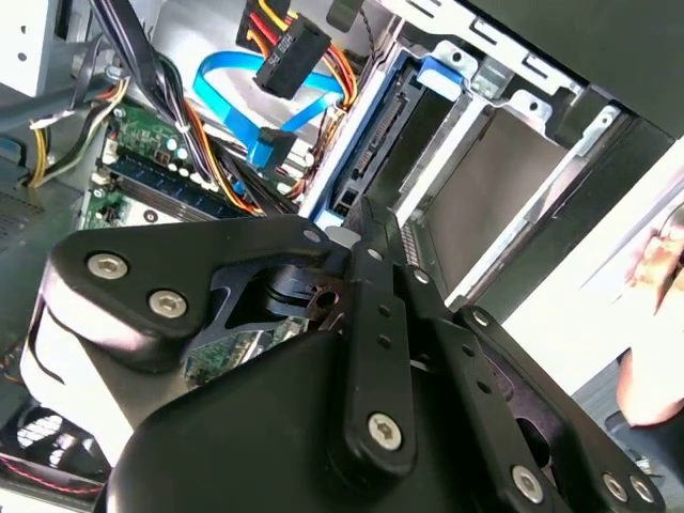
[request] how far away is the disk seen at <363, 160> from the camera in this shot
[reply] 18.3 cm.
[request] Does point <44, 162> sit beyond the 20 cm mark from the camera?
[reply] Yes.
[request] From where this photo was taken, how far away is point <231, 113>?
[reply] 15.0 cm.
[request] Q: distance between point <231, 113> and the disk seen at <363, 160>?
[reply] 6.0 cm.
